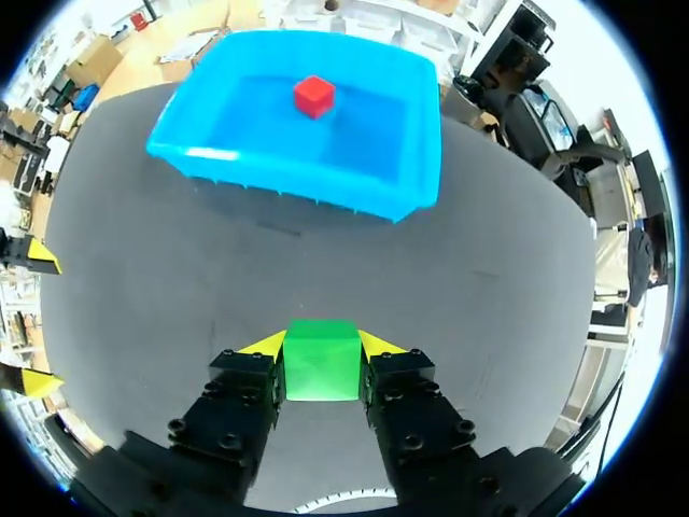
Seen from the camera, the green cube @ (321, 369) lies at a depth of four inches.
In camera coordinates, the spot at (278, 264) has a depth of seven inches.
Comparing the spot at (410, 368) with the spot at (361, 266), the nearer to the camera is the spot at (410, 368).
